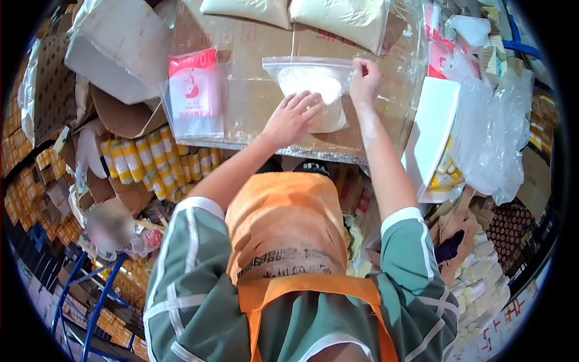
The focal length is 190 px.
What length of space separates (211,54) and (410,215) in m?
0.695

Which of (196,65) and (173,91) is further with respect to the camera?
(173,91)

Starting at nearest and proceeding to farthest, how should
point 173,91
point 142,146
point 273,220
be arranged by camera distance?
point 273,220 → point 173,91 → point 142,146

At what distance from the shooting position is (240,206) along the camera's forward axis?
0.526m

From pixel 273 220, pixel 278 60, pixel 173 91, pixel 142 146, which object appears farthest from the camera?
pixel 142 146

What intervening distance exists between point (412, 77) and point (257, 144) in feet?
2.018

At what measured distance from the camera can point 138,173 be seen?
804 millimetres

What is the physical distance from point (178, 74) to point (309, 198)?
600mm

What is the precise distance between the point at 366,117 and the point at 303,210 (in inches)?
11.71

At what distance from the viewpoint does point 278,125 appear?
15.95 inches

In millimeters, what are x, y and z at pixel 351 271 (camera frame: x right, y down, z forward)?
(563, 839, 1297)

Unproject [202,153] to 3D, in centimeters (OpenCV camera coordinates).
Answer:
(-57.3, -12.3, 123.7)

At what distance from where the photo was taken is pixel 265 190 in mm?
546

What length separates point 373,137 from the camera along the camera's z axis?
0.348 m

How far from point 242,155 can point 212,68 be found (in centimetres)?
36.0

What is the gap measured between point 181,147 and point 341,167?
0.969 metres

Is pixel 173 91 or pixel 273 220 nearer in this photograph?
pixel 273 220

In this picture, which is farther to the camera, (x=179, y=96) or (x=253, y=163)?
(x=179, y=96)

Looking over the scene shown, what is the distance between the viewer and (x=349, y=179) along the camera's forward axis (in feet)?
3.298

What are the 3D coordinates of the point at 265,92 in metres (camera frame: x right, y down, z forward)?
(-0.059, -0.261, 0.578)

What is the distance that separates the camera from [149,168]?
0.868m

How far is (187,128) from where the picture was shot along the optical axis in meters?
0.635

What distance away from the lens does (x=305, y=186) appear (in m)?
0.576
